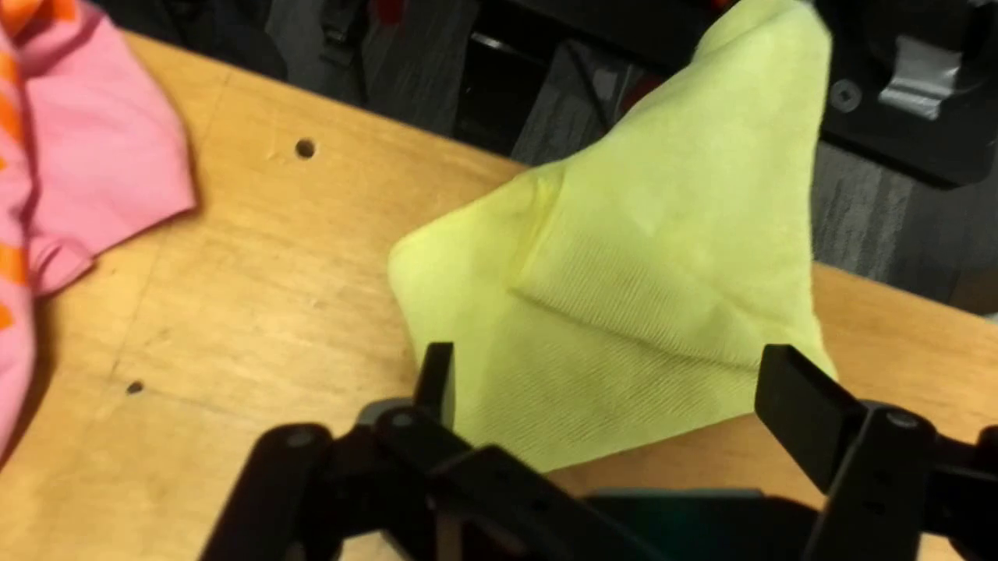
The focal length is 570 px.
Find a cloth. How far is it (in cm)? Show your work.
Position in the image: (608, 283)
Edge pixels: (597, 142), (733, 415)
Size in the image = sqrt((733 - 597)^2 + (415 - 142)^2) = 305 px
Real size: about 12.9 cm
Depth = focal length * real size / size in the image = 570 * 12.9 / 305 = 24.1 cm
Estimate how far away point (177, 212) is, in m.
0.225
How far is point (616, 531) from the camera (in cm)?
7.6
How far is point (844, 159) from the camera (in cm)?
130.4
